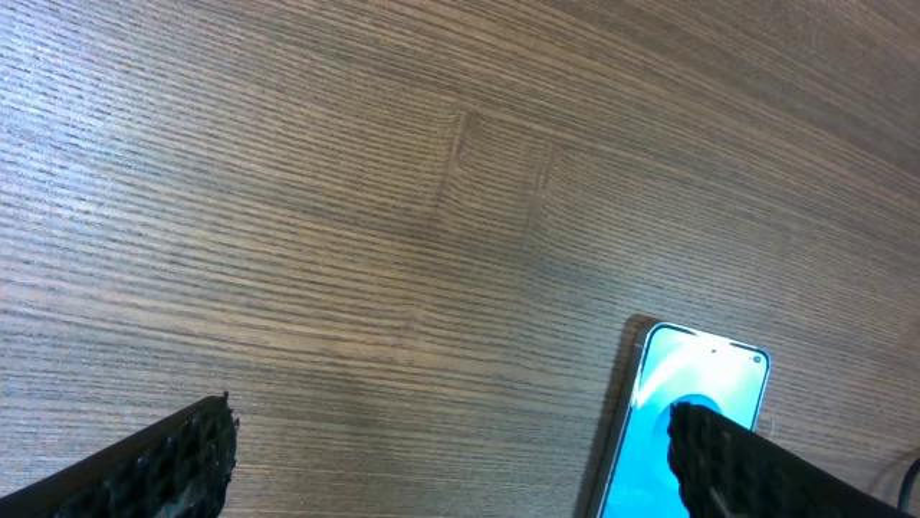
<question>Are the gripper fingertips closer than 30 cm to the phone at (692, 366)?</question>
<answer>yep</answer>
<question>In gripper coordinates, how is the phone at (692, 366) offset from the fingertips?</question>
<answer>right 10.0 cm / down 5.6 cm / forward 8.8 cm</answer>
